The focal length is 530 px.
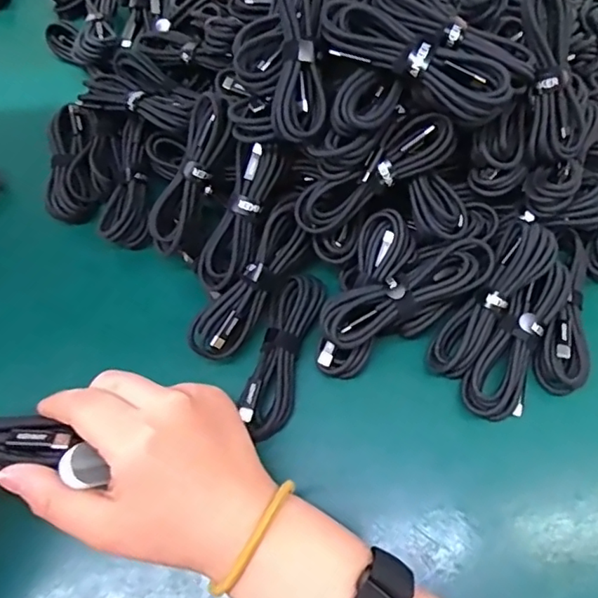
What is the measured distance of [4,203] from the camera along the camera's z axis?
451 mm

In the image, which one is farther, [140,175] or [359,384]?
[140,175]

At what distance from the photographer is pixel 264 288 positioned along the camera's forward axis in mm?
364

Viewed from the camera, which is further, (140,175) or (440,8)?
(140,175)

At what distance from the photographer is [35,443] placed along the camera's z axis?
0.273m

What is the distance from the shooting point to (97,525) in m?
0.258

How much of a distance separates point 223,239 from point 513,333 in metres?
0.201

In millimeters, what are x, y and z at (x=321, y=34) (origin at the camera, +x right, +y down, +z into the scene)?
(14, -161, 305)

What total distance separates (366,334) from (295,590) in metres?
0.140

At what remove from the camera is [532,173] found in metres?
0.345

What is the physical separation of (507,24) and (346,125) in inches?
5.79

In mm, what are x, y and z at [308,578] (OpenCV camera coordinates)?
(6, 123, 257)

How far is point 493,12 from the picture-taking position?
322mm

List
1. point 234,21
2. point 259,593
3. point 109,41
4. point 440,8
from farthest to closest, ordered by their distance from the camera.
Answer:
point 109,41
point 234,21
point 440,8
point 259,593

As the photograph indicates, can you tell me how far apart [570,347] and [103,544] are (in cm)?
28.0

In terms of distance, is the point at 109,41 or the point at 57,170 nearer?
the point at 57,170

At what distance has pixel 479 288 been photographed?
341 mm

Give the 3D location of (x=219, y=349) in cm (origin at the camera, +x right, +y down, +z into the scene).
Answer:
(-4.9, 3.0, 35.8)

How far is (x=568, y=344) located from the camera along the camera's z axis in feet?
1.091

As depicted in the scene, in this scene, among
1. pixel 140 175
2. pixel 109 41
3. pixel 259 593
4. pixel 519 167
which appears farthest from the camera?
pixel 109 41

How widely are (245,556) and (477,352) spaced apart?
0.587ft

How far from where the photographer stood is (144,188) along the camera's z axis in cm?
42.0

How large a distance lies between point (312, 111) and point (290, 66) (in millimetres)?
31
